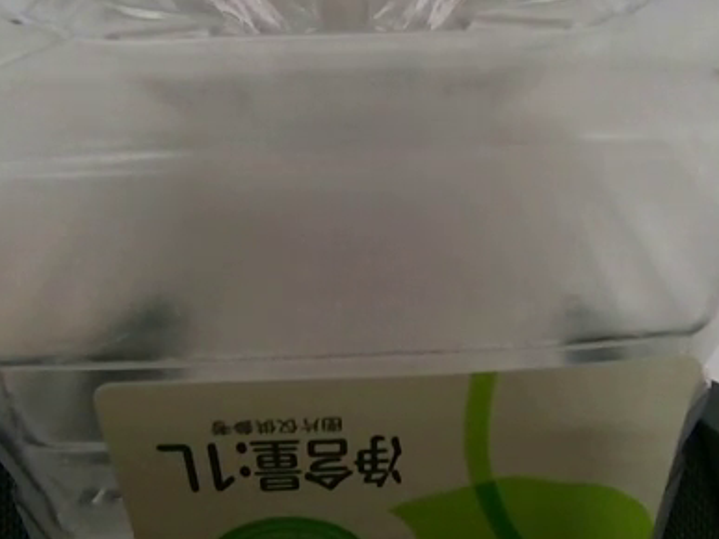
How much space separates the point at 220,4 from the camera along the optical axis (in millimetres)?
159

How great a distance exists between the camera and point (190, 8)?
0.519 ft

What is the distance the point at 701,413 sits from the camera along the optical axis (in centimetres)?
8.7

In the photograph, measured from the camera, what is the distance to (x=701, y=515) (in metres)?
0.079

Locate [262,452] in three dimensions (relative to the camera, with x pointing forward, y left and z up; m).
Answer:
(0.076, 0.010, -0.019)

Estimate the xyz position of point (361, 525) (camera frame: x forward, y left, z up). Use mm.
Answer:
(81, 0, -28)

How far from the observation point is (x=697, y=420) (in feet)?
0.277

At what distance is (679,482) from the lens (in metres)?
0.085

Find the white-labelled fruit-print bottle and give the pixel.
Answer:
[348,240]

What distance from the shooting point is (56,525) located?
10.0 centimetres

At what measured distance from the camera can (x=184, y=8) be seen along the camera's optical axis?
15.8 cm
